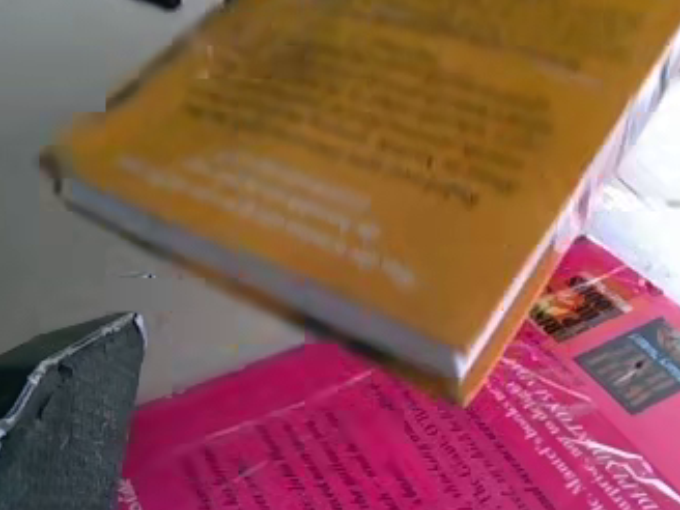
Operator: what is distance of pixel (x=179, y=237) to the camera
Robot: roughly 9.3 in
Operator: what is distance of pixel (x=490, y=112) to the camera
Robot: roughly 9.0 in
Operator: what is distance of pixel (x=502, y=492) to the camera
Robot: roughly 9.9 in
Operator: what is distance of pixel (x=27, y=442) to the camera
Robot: roughly 2.8 in
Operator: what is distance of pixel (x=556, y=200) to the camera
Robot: roughly 8.2 in
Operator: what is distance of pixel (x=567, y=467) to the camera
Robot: roughly 10.2 in
